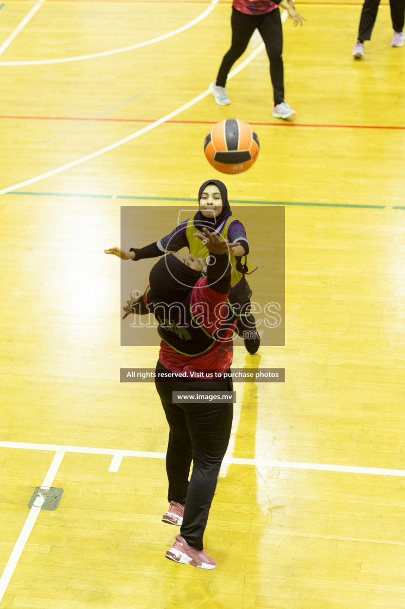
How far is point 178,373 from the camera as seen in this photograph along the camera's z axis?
7418 millimetres

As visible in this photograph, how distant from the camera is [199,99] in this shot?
18219 mm

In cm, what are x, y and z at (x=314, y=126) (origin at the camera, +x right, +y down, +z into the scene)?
(139, -220, 1691)

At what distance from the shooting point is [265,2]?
51.4 feet

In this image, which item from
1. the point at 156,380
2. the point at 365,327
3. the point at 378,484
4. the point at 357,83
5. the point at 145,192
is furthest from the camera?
the point at 357,83

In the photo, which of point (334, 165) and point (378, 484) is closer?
point (378, 484)

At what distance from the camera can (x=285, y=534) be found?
872 cm

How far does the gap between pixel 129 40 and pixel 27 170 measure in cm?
579

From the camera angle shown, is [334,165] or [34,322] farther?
[334,165]

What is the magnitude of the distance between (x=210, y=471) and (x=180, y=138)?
31.2ft

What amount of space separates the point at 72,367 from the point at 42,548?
110 inches

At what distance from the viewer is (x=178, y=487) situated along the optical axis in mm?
8586

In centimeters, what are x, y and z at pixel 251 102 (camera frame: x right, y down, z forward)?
(65, -266, 1800)

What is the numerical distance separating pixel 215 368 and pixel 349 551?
1777 millimetres

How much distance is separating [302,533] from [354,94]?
404 inches

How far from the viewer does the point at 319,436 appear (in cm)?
993

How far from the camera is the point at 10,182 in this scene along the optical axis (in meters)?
15.6

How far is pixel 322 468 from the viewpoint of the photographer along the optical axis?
31.1ft

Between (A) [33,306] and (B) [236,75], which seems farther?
(B) [236,75]

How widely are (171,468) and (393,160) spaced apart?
803 cm

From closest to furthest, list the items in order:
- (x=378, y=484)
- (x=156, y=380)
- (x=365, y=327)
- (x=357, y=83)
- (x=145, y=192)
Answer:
(x=156, y=380)
(x=378, y=484)
(x=365, y=327)
(x=145, y=192)
(x=357, y=83)

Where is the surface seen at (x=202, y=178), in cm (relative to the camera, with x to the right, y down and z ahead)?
(0, -142, 1537)

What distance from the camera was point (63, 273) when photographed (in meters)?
13.2
